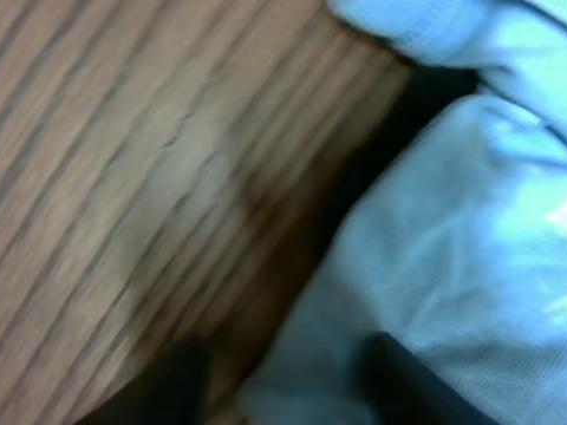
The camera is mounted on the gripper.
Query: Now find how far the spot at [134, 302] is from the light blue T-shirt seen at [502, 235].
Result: 4 inches
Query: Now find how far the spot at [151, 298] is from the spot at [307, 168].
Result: 2 inches
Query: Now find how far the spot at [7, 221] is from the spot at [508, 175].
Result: 5 inches
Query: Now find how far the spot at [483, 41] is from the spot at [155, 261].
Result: 4 inches
